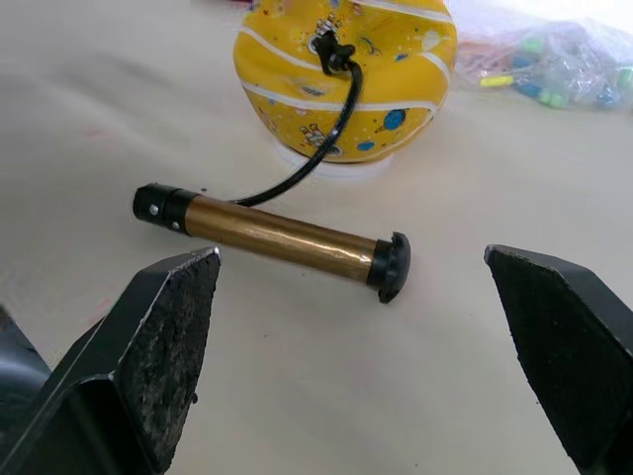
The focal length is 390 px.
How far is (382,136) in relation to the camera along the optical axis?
11.91 inches

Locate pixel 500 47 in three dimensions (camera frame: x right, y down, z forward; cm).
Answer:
(27.6, -28.3, 58.0)

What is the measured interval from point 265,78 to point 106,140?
0.18m

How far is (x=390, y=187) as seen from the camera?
13.13 inches

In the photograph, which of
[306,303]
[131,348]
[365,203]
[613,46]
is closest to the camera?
[131,348]

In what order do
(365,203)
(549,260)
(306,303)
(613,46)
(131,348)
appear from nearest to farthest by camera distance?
1. (131,348)
2. (549,260)
3. (306,303)
4. (365,203)
5. (613,46)

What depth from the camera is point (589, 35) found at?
526mm

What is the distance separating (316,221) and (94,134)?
249 mm

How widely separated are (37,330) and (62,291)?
0.094ft

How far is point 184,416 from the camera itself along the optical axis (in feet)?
0.25

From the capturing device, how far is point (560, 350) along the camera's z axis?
2.87 inches

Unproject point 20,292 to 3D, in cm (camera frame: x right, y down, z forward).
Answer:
(-18.6, 3.6, 24.0)

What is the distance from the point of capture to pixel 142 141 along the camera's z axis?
37.2cm

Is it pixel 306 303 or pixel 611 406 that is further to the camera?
pixel 306 303

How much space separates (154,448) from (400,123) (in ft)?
0.91

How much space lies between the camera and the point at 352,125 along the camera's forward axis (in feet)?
0.95

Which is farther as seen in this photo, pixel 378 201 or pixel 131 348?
pixel 378 201

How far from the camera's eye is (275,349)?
21.8cm

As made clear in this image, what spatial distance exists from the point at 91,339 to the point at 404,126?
279 mm

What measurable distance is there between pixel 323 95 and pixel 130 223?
0.17m

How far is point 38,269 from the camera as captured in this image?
25.3cm

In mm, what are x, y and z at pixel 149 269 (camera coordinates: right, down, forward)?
(-34, 7, 79)
